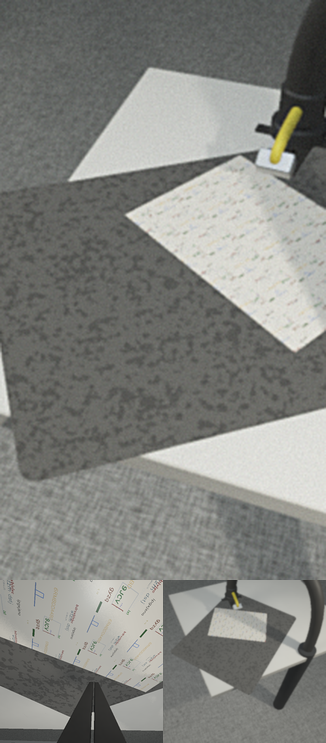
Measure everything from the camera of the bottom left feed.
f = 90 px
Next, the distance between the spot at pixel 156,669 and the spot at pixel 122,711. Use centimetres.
13.2 centimetres
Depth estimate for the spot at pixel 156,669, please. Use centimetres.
10.0 centimetres
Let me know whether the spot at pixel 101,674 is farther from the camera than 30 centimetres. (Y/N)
N
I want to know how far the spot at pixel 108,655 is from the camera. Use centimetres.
10.1 centimetres
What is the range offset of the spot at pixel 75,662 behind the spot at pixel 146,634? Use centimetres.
3.7 centimetres
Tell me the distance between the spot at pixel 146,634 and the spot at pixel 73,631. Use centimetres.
7.4 centimetres
